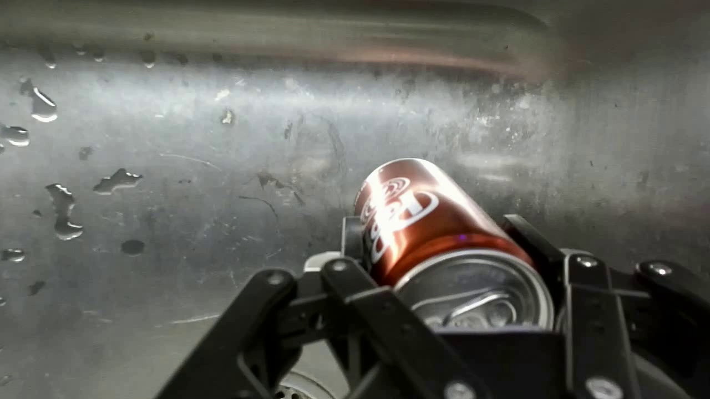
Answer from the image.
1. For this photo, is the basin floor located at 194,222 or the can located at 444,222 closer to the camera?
The can.
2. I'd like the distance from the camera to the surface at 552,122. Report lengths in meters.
0.229 m.
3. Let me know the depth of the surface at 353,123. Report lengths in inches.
9.4 in.
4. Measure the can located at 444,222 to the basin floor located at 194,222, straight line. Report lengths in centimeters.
16.6 cm.
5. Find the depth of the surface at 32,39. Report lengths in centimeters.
21.7 cm.
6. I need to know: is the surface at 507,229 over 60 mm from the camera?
Yes.
